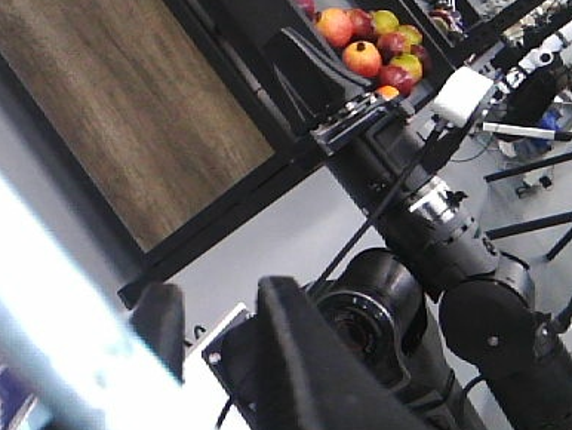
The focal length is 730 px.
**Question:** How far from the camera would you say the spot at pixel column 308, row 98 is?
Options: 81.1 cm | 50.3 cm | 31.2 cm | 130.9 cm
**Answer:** 50.3 cm

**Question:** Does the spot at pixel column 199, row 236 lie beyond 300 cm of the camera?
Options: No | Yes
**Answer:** No

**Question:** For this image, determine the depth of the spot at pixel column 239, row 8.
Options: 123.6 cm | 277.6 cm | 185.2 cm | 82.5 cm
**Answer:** 123.6 cm

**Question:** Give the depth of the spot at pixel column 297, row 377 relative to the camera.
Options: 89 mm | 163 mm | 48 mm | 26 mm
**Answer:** 89 mm

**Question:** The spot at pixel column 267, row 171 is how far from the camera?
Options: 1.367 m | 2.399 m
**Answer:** 1.367 m

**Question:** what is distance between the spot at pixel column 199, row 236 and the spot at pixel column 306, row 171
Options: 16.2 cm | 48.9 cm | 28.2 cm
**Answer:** 28.2 cm

